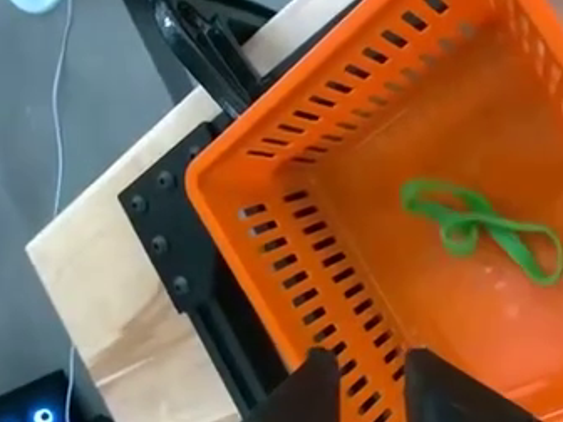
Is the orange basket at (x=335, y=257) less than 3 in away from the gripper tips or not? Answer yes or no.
No.
